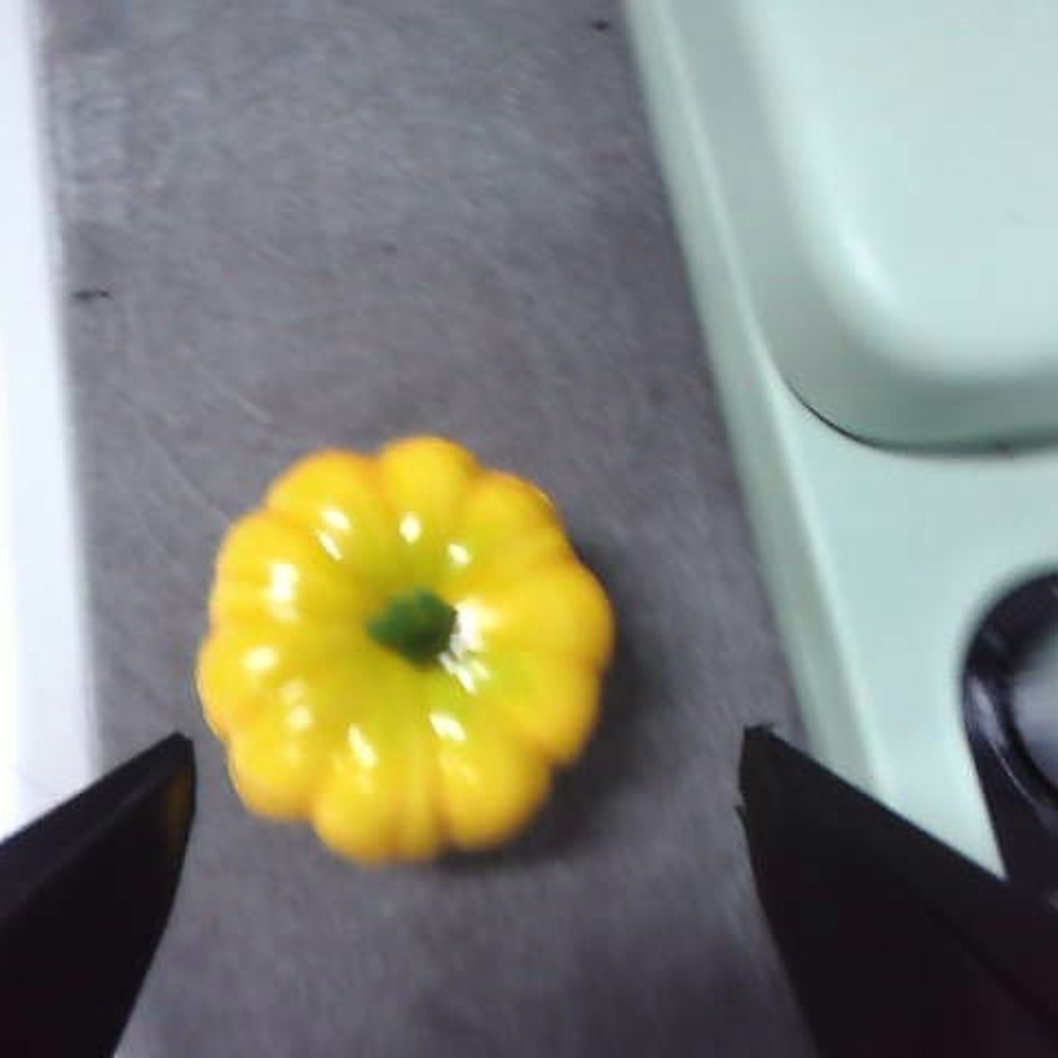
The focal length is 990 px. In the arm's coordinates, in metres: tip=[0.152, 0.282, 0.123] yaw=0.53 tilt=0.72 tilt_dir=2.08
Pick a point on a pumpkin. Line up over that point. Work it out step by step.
Pumpkin: at (408, 640)
Going straight down, the gripper lands at: (463, 795)
Gap right in the image ~ -0.010 m
Gap up in the image ~ 0.026 m
Image right, in the arm's axes = (cos(yaw), sin(yaw)) = (cos(0.53), sin(0.53)) = (0.863, 0.506)
Image up, in the arm's axes = (-sin(yaw), cos(yaw)) = (-0.506, 0.863)
Move = gap right * image right + gap up * image up = -0.010 * (0.863, 0.506) + 0.026 * (-0.506, 0.863) = (-0.022, 0.017) m
Target = tip + move = (0.152, 0.282) + (-0.022, 0.017) = (0.130, 0.299) m
Length of the move = sqrt((-0.022)**2 + 0.017**2) = 0.028 m
Lined up to begin with (within 0.02 m)? 0.028 >= 0.02, so no
